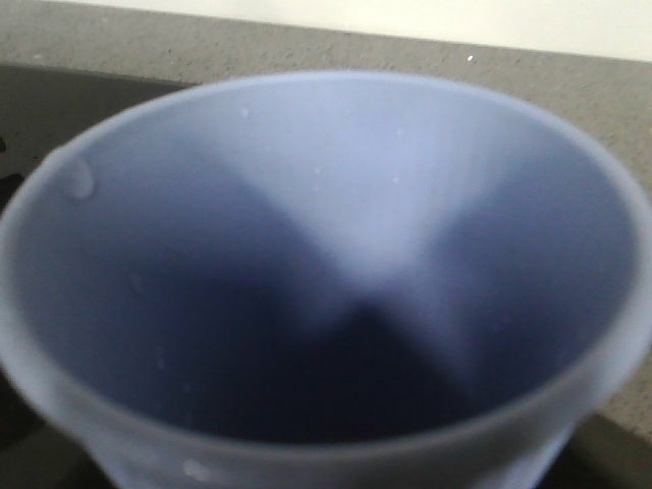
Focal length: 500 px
the blue cup near x=316, y=274 depth estimate - 4.5 inches.
camera range to pixel x=250, y=45 - 14.6 inches.
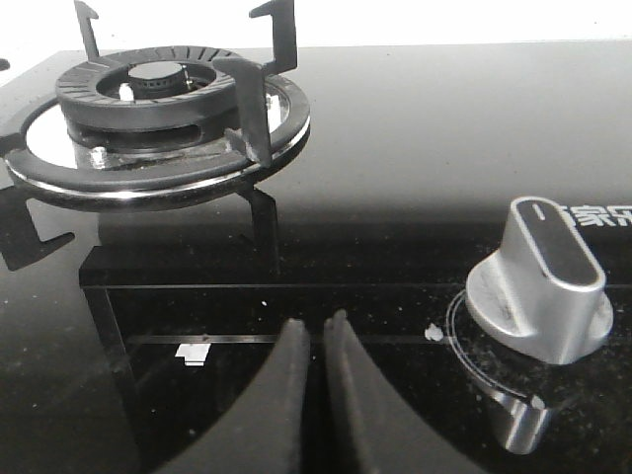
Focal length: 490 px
pixel x=157, y=119 depth estimate - 10.6 inches.
camera range to pixel x=50, y=114 - 13.1 inches.
